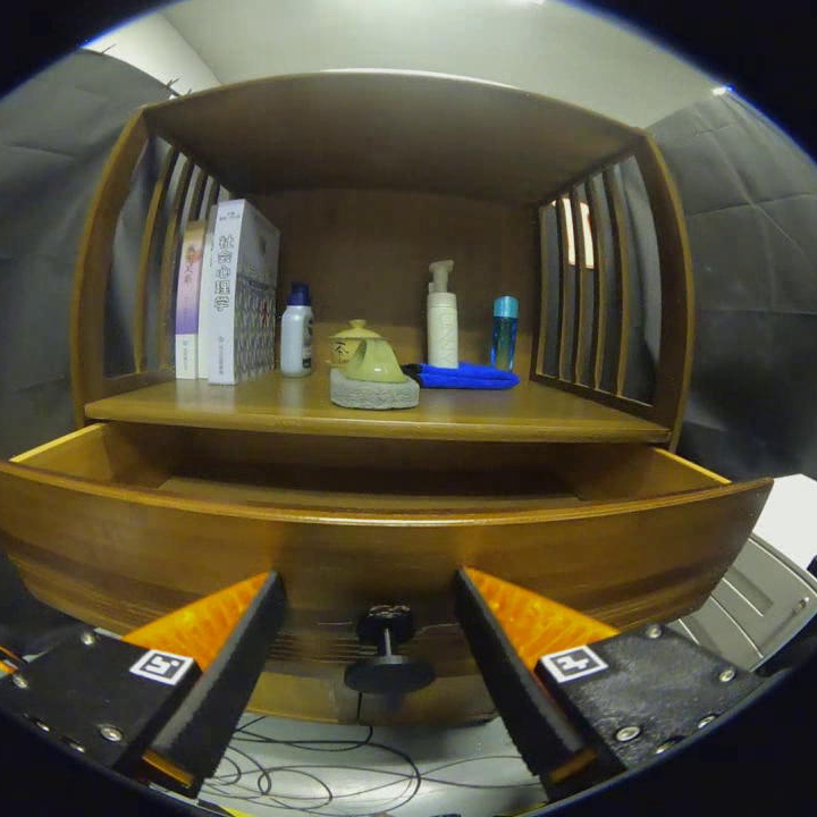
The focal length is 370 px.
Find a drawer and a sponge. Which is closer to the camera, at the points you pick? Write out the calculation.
Drawer: at (146, 512), depth: about 13.3 cm
Sponge: at (353, 393), depth: about 28.9 cm
Compare the depths: 13.3 < 28.9
Closer to the camera: drawer
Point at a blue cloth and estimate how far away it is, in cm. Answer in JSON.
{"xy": [474, 376], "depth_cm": 43.5}
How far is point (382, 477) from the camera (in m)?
0.433
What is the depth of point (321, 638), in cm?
14.7
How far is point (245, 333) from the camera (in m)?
0.413
